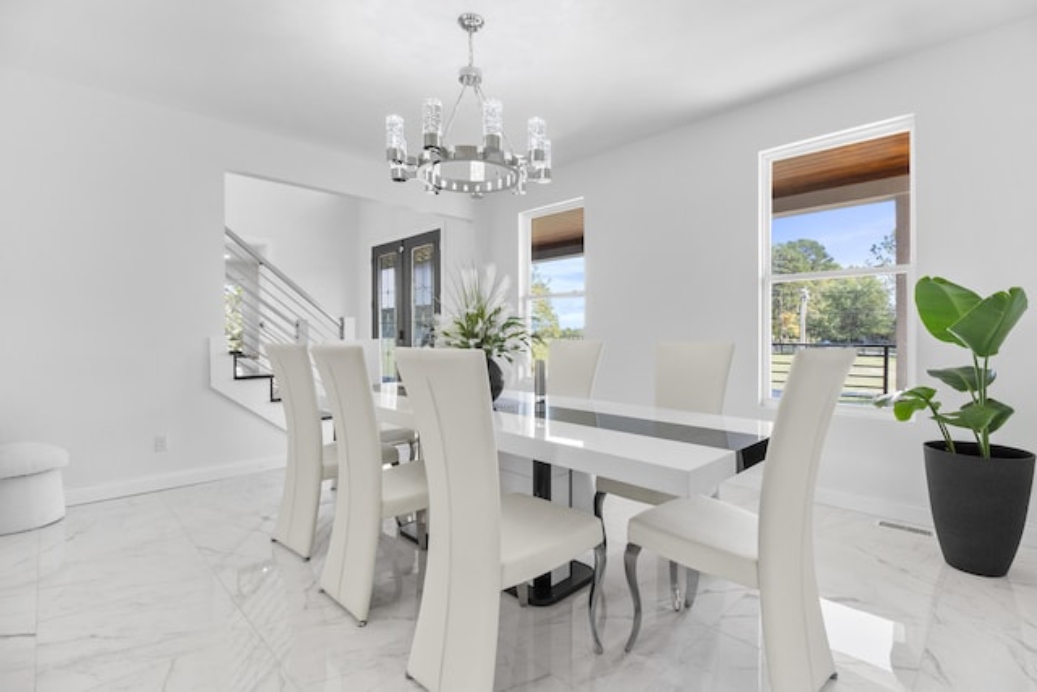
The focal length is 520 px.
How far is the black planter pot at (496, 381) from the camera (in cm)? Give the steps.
Edge pixels: (489, 354), (495, 401)
Physical size ~ 23.9 cm
Apparent size = sqrt((495 - 489)**2 + (401 - 354)**2) = 47 px
Depth = focal length * physical size / apparent size = 520 * 23.9 / 47 = 264.4 cm
